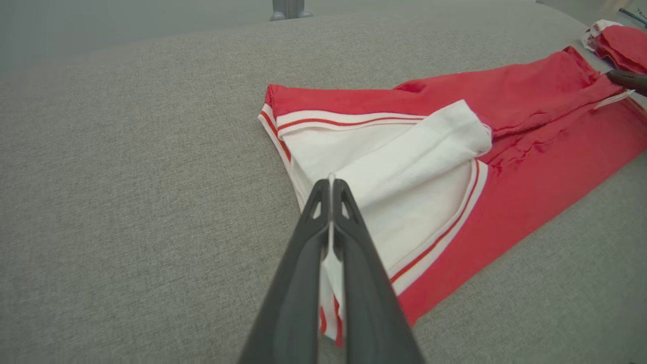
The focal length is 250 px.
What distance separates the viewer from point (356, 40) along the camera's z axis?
12.13 inches

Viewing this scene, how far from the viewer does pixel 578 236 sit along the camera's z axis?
7.67 inches

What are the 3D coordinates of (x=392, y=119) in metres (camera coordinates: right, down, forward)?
(0.056, -0.044, 0.198)

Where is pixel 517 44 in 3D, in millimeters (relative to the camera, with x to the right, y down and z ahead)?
(279, -186, 342)

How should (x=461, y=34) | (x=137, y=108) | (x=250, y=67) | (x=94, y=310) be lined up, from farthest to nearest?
(x=461, y=34) → (x=250, y=67) → (x=137, y=108) → (x=94, y=310)

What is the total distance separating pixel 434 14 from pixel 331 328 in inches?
17.82

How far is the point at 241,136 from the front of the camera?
20.8 cm

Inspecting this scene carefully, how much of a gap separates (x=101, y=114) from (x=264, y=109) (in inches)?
5.91

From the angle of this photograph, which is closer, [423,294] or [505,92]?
[423,294]

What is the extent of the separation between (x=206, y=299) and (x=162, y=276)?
0.032 meters

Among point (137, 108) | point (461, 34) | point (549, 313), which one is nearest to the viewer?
point (549, 313)

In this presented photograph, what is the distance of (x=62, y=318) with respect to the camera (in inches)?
5.26

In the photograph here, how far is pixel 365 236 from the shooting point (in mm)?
77

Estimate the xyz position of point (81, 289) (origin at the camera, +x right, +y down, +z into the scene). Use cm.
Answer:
(-14.8, 7.1, 14.2)

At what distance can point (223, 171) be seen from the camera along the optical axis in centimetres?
18.9

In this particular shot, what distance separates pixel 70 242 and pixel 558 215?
36.8 centimetres

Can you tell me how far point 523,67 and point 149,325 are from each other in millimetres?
405

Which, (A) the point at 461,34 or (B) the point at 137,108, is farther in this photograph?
(A) the point at 461,34

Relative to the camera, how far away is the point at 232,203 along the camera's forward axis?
0.176m

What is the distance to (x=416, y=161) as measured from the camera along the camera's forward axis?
0.520 ft

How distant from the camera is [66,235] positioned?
0.157 m

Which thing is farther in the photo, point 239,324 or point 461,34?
point 461,34

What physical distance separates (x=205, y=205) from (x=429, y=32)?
1.174 feet
